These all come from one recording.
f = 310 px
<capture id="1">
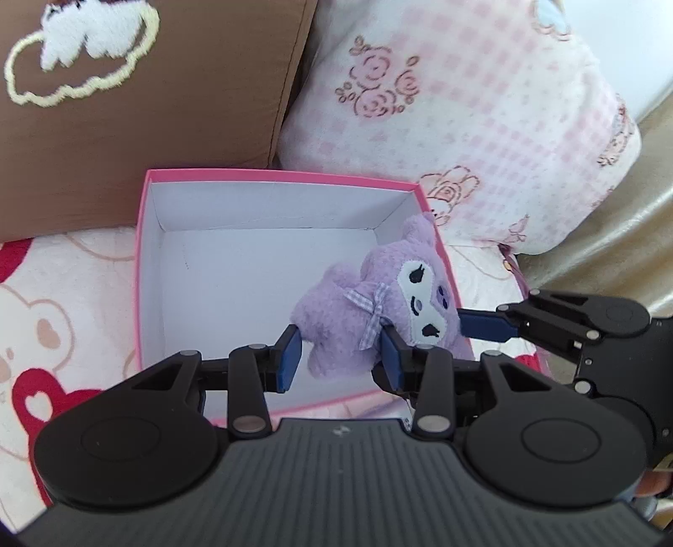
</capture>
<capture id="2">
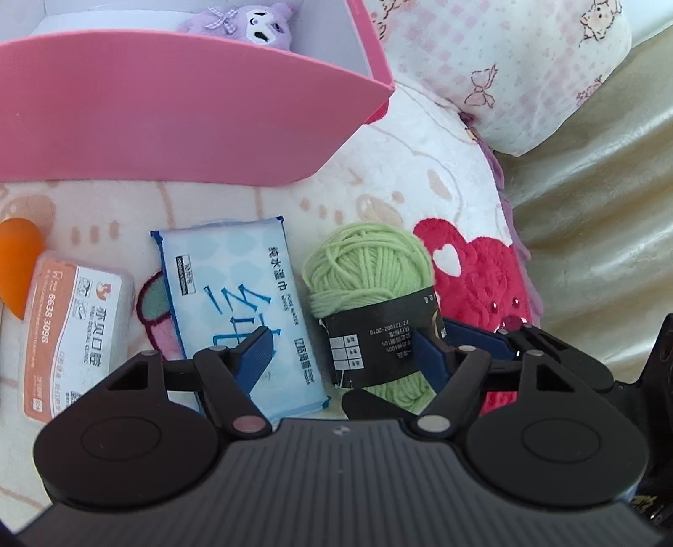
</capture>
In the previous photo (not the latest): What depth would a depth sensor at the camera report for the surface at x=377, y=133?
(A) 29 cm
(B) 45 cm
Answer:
(A)
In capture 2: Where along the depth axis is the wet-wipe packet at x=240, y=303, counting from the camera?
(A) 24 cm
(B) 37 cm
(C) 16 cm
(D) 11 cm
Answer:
(C)
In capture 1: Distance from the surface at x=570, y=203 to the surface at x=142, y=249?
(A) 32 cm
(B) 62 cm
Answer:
(B)
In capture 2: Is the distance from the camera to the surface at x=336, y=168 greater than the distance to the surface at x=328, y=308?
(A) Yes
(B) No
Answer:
(A)
